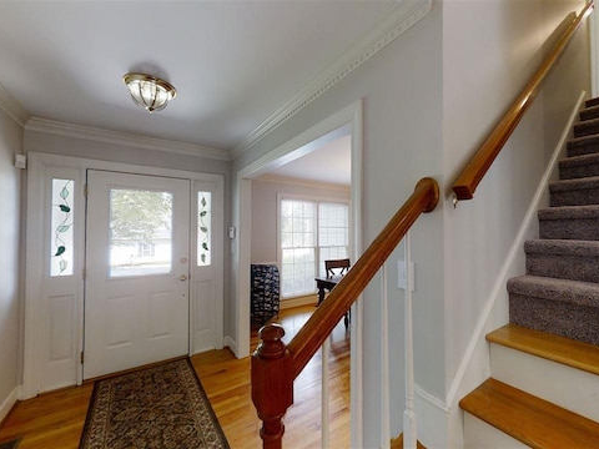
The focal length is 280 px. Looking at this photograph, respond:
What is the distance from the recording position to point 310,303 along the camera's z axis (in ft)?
17.7

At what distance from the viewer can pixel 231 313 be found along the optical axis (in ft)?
11.0

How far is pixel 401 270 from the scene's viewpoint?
1181mm

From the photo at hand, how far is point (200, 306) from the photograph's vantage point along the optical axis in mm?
3277

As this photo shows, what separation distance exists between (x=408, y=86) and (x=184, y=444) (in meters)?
2.46

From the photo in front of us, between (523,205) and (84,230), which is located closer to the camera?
(523,205)

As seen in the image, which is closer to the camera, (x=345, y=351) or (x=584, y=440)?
(x=584, y=440)

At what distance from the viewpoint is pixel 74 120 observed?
2573 mm

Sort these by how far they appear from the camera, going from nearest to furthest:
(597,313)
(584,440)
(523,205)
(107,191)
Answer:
(584,440)
(597,313)
(523,205)
(107,191)

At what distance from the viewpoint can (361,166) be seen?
4.68 ft

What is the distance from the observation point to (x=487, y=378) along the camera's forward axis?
3.65ft

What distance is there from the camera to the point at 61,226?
8.72ft

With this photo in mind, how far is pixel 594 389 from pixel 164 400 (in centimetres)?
269

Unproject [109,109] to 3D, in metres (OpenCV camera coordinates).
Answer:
(-1.50, -0.92, 2.33)

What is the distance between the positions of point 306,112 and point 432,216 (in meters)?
1.26

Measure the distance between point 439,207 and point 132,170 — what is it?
2.96 m

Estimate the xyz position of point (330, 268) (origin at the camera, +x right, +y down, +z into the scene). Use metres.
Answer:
(0.53, 0.74, 4.68)

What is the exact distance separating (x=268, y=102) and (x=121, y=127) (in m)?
1.55

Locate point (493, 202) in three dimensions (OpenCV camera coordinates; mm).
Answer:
(890, -99, 1232)

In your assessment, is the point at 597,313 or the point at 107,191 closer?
the point at 597,313

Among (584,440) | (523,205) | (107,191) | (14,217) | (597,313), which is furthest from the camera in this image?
(107,191)

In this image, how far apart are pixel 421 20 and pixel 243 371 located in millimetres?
3049

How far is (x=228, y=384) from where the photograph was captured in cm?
258
